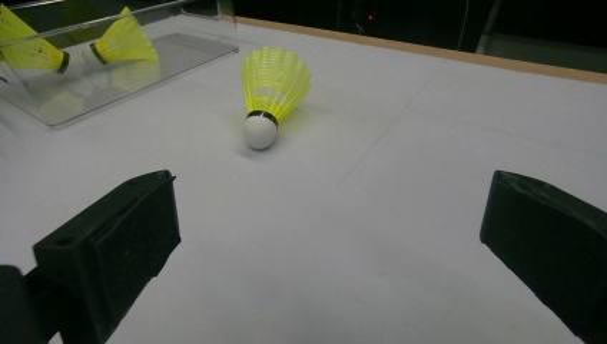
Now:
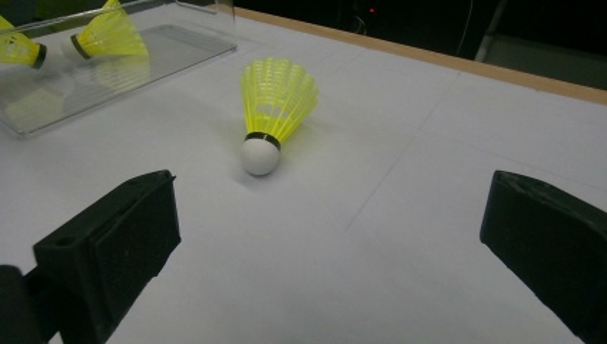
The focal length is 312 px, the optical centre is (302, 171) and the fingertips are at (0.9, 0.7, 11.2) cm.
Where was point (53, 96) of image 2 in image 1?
[75, 96]
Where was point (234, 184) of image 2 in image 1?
[237, 157]
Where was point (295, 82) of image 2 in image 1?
[289, 67]
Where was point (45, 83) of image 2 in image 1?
[68, 86]
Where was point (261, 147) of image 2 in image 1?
[260, 123]
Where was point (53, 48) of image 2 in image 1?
[75, 55]
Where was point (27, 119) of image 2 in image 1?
[56, 114]
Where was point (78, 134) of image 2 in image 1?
[98, 127]
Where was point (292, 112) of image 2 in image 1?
[288, 93]
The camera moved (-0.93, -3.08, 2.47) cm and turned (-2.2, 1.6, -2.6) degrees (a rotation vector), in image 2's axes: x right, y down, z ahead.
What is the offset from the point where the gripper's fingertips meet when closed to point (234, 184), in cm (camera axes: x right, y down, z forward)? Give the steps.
Match in image 1: (237, 157)
Lens distortion: small
With the camera's turn undone = (237, 157) rotated by (2.2, -1.6, 2.6) degrees = (229, 142)
Shift in y = 142 - 184 = -42 px
Pixels from centre = 142 - 171 = -29 px
Depth = (focal length * move down - pixels from centre * move ahead) / shift = (312 * (-3.08) - (-29) * 2.47) / (-42) = (-960.96 - (-71.63)) / (-42) = -889.33 / (-42) = 21.2 cm
Right of the camera = (x - centre x) * depth / focal length = (234 - 302) * 21.2 / 312 = -4.6 cm
Down from the camera = (y - centre y) * depth / focal length = (184 - 171) * 21.2 / 312 = 0.9 cm
From the fingertips = (right, down, depth) - fingertips = (-4.6, 0.9, 21.2) - (0.9, 0.7, 11.2) = (-5.5, 0.2, 10.0) cm
Between the fingers? no
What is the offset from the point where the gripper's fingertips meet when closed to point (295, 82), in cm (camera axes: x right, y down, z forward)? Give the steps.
Match in image 1: (289, 67)
Lens distortion: small
With the camera's turn undone = (289, 67) rotated by (2.2, -1.6, 2.6) degrees = (285, 53)
Shift in y = 53 - 82 = -29 px
Pixels from centre = 53 - 171 = -118 px
Depth = (focal length * move down - pixels from centre * move ahead) / shift = (312 * (-3.08) - (-118) * 2.47) / (-29) = (-960.96 - (-291.46)) / (-29) = -669.5 / (-29) = 23.1 cm
Right of the camera = (x - centre x) * depth / focal length = (295 - 302) * 23.1 / 312 = -0.5 cm
Down from the camera = (y - centre y) * depth / focal length = (82 - 171) * 23.1 / 312 = -6.6 cm
From the fingertips = (right, down, depth) - fingertips = (-0.5, -6.6, 23.1) - (0.9, 0.7, 11.2) = (-1.4, -7.3, 11.9) cm
Between the fingers? no
